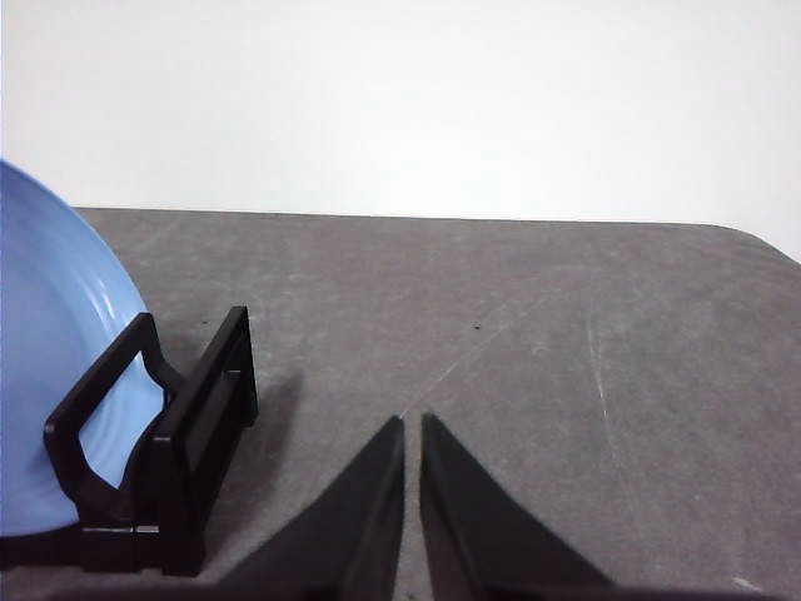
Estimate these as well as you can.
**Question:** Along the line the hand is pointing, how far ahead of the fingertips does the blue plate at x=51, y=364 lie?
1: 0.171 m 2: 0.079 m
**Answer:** 1

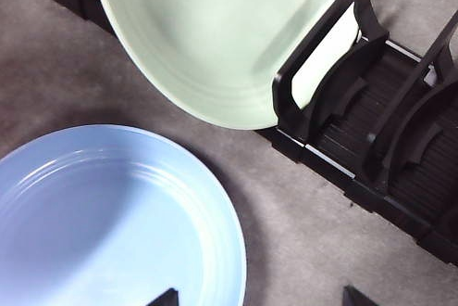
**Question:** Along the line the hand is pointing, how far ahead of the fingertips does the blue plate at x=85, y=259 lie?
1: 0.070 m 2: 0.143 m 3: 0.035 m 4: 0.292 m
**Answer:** 2

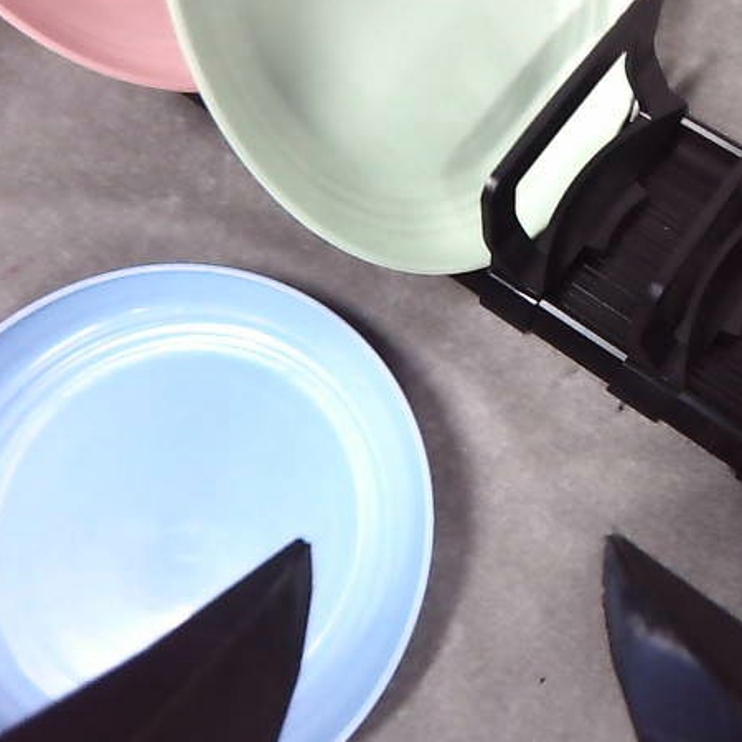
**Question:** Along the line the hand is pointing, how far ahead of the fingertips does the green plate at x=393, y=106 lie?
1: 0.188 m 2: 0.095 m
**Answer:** 1

